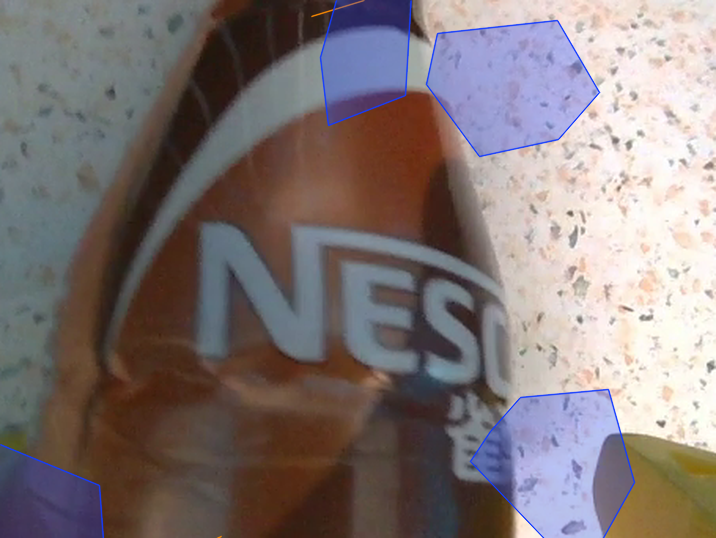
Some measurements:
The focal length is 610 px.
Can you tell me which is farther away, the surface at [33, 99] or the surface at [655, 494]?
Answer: surface at [33, 99]
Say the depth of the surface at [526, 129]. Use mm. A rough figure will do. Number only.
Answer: 131
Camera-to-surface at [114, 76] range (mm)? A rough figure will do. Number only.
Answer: 106
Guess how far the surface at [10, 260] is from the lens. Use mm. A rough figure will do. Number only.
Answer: 97
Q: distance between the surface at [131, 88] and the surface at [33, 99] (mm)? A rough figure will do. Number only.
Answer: 17
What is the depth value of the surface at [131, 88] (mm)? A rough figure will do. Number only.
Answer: 107
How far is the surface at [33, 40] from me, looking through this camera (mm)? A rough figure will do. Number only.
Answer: 103
